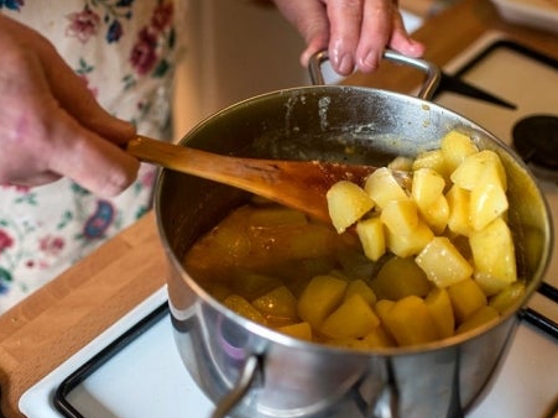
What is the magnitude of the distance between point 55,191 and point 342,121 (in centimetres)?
35

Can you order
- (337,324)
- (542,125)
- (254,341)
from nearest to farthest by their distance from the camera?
(254,341) < (337,324) < (542,125)

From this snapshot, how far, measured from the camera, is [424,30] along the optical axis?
103cm

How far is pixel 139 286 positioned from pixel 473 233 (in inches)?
10.9

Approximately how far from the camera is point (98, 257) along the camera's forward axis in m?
0.69

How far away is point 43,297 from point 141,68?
12.0 inches

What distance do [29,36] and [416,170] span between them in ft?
1.01

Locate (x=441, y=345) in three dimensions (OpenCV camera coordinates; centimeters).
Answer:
(8, 7, 42)

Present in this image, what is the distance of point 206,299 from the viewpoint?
440 millimetres

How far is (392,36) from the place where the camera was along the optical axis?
0.69 m

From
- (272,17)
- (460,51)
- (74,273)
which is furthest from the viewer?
(272,17)

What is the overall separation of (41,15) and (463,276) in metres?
0.45

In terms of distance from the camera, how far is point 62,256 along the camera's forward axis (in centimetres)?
90

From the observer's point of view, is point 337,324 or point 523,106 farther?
point 523,106

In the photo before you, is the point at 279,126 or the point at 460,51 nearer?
the point at 279,126

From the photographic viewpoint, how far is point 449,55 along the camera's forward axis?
1.00 metres

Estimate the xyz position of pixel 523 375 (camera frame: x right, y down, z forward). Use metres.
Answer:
(0.19, 0.13, 0.63)

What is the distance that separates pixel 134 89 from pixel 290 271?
348 millimetres

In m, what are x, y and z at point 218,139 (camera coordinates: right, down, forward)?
(-0.05, -0.05, 0.59)

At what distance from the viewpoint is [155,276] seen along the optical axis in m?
0.68

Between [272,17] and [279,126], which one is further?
[272,17]

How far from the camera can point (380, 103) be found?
0.62 meters

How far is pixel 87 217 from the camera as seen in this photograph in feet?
2.94
